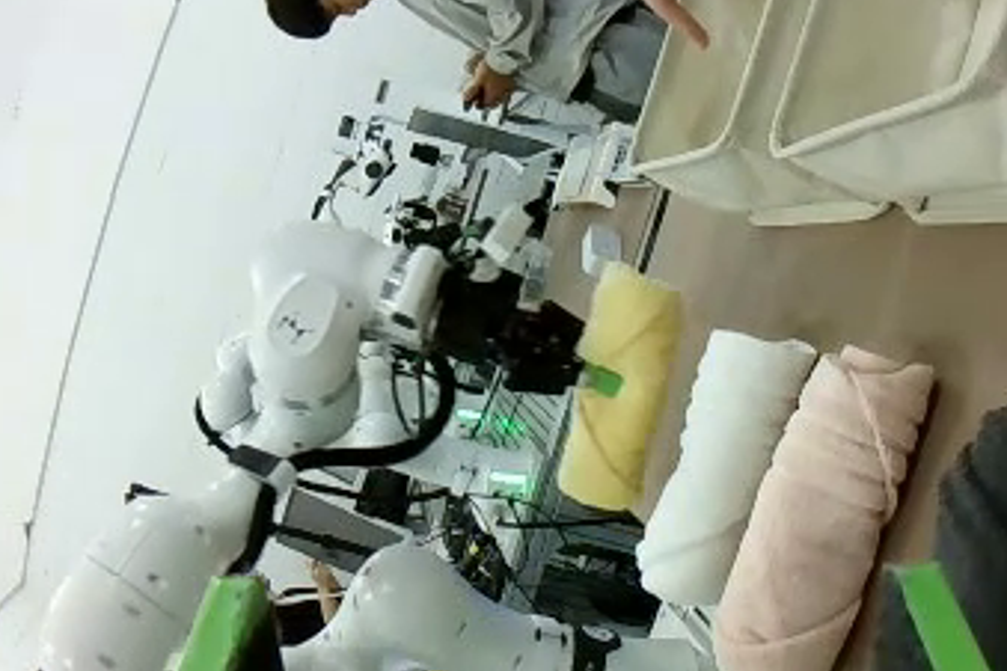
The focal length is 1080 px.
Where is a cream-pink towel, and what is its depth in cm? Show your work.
Position in the image: (830, 485)
Edges: (759, 499), (877, 540)
Size in the image = sqrt((877 - 759)^2 + (540 - 499)^2) = 125 px
Real size: about 7.6 cm
Distance from the camera = focal length * real size / size in the image = 1080 * 7.6 / 125 = 65.7 cm
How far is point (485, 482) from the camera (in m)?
2.20
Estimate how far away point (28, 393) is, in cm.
492.2
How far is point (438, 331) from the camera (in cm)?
95.7
